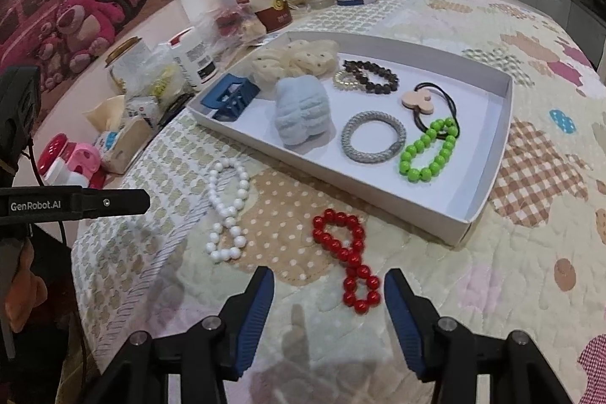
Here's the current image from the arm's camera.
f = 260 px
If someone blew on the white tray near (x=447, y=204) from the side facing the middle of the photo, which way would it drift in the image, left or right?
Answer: Right.
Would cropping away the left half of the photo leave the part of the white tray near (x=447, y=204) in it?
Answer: Yes.
